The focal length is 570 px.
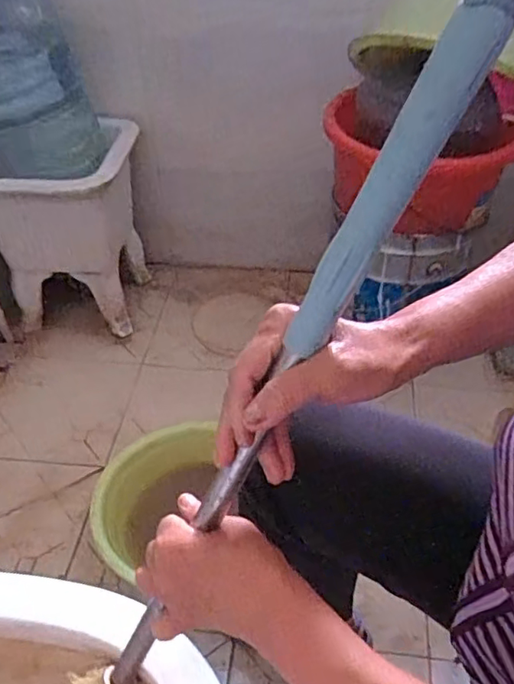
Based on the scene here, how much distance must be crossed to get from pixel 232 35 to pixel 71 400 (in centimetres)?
75.7

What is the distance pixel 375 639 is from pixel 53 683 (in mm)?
475

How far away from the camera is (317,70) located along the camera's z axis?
135.0 cm

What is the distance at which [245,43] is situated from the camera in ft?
4.115

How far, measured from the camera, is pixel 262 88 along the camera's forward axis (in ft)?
4.393

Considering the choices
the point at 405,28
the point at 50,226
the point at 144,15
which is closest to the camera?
the point at 405,28

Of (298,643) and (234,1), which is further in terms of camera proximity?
(234,1)

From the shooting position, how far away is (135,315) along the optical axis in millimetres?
1348

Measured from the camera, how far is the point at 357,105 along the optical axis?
96.0 centimetres

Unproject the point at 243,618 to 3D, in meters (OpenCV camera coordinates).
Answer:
(-0.008, 0.165, 0.313)

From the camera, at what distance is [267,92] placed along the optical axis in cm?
135.0

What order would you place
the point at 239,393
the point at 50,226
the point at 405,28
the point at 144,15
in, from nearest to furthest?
the point at 239,393 < the point at 405,28 < the point at 144,15 < the point at 50,226

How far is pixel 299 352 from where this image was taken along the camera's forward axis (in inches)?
12.94

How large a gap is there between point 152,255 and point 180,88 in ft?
1.180

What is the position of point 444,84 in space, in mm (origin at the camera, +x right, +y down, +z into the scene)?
(83, -110, 289)

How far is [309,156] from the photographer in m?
1.493

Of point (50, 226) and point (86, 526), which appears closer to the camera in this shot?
point (86, 526)

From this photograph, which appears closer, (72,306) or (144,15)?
(144,15)

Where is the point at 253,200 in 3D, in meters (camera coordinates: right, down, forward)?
(-0.011, -0.323, 1.509)

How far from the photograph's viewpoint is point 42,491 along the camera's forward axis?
39.61 inches

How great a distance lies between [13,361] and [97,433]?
0.307 metres

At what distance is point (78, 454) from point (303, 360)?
0.856 m

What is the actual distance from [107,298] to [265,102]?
21.16 inches
